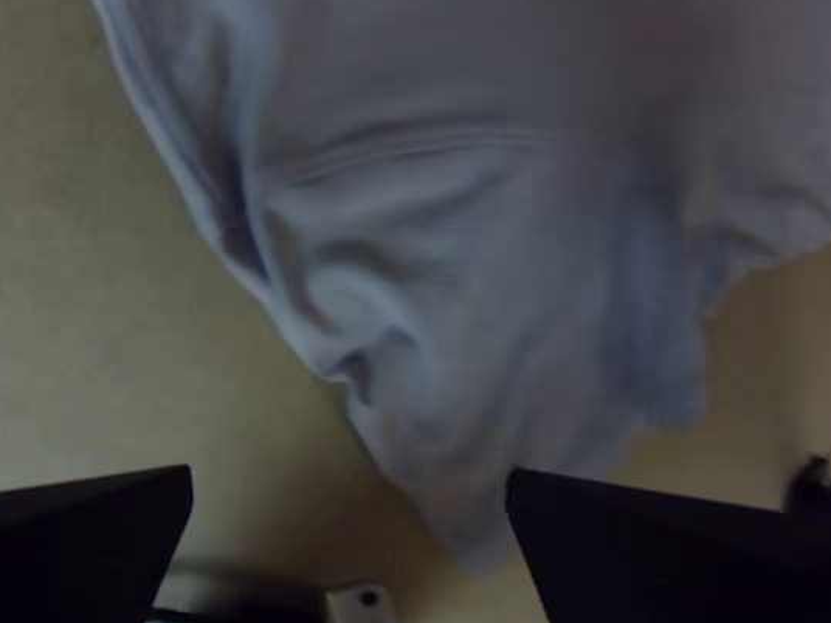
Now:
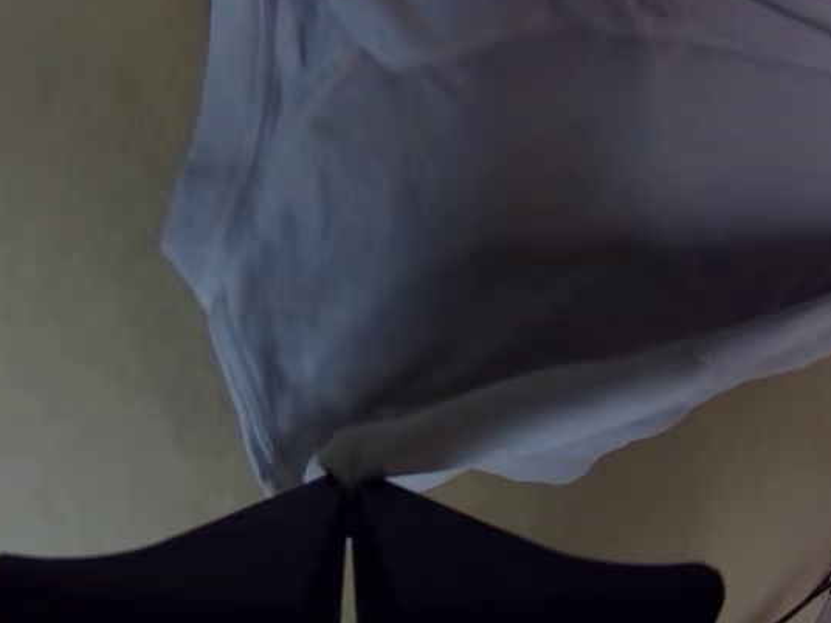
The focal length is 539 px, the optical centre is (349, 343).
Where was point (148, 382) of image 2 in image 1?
[15, 40]
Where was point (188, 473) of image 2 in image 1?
[56, 137]
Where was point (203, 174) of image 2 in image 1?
out of view
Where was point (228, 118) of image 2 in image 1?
out of view
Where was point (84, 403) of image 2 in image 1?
out of view
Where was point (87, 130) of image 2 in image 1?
out of view
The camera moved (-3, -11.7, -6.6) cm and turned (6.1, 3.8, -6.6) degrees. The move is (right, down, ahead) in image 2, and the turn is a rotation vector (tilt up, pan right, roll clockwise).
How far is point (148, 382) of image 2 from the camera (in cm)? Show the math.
Match in image 1: (15, 40)
Lens distortion: too large to triangulate
Depth ~ 20.3 cm
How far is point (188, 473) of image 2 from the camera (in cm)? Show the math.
Match in image 1: (56, 137)
Lens distortion: too large to triangulate
Depth ~ 21.2 cm
